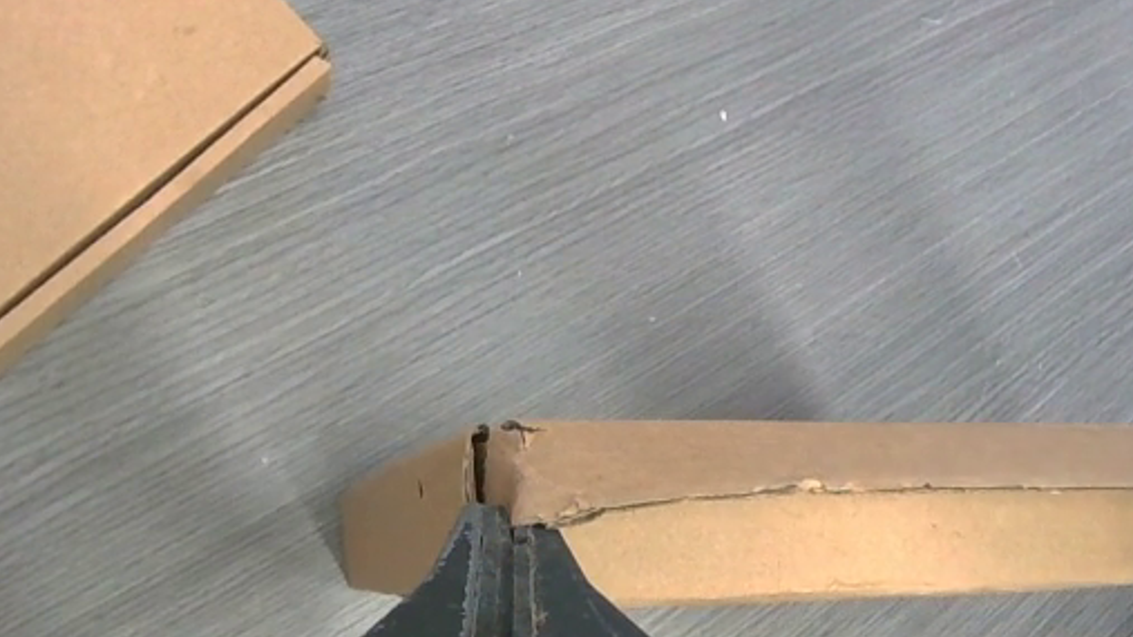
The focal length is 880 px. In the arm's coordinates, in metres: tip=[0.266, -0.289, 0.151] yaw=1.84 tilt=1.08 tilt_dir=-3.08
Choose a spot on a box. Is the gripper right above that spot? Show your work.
Box: pixel (52, 63)
Going straight down, the gripper lands at: (401, 547)
Error right in the image ≈ -0.091 m
Error up in the image ≈ 0.126 m
Image right, in the arm's axes = (cos(yaw), sin(yaw)) = (cos(1.84), sin(1.84)) = (-0.266, 0.964)
Image up, in the arm's axes = (-sin(yaw), cos(yaw)) = (-0.964, -0.266)
Move = error right × image right + error up × image up = -0.091 × (-0.266, 0.964) + 0.126 × (-0.964, -0.266) = (-0.097, -0.121) m
Goal = tip + move = (0.266, -0.289) + (-0.097, -0.121) = (0.169, -0.410) m
Distance to move = √((-0.097)² + (-0.121)²) = 0.155 m
Lined up (within 0.02 m)? 0.155 ≥ 0.02, so no
